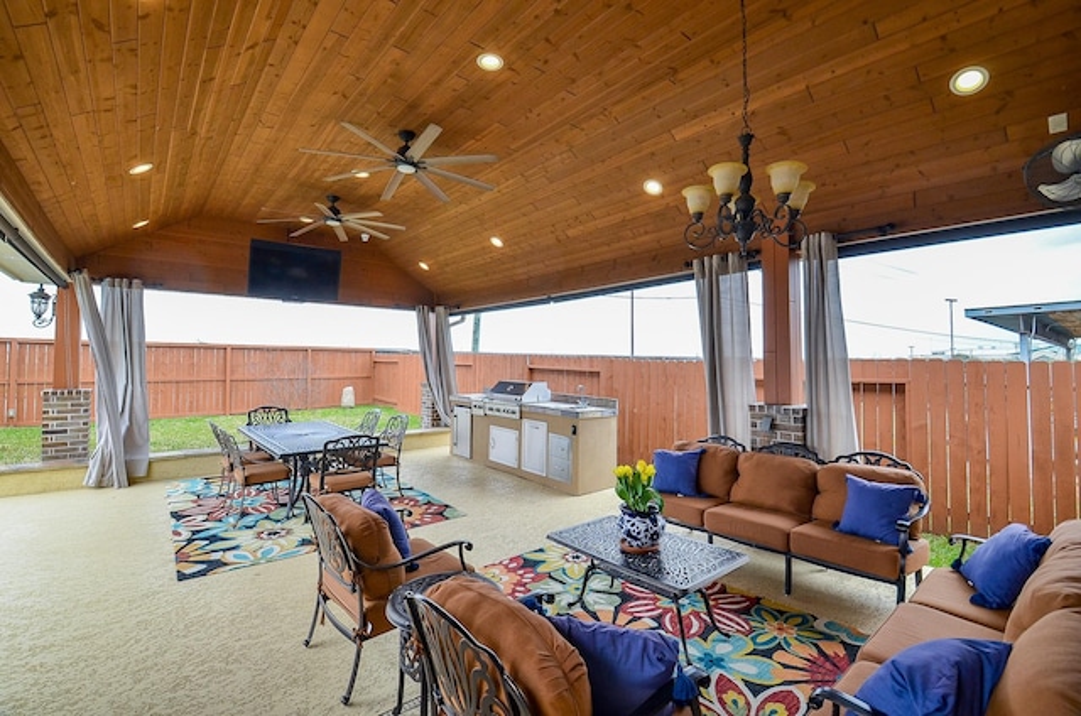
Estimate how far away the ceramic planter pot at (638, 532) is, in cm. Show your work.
Opposite edges: (627, 506), (627, 553)
Physical size: about 26.7 cm
Size in pixels = 553 - 506 = 47 px
Focal length: about 490 px
Depth = focal length * physical size / size in pixels = 490 * 26.7 / 47 = 278.4 cm
